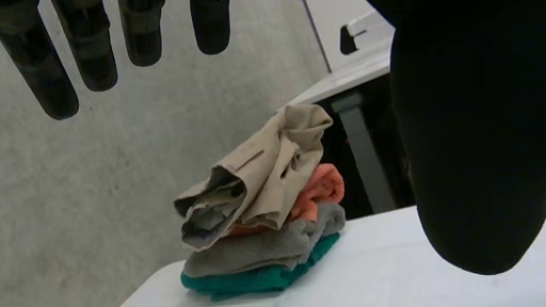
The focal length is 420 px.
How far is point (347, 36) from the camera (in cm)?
187.5
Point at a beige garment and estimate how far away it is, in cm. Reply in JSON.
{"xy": [259, 180], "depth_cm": 53.6}
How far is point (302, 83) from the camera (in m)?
2.132
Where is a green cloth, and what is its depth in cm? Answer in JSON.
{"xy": [276, 277], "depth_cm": 57.9}
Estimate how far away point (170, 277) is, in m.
0.864
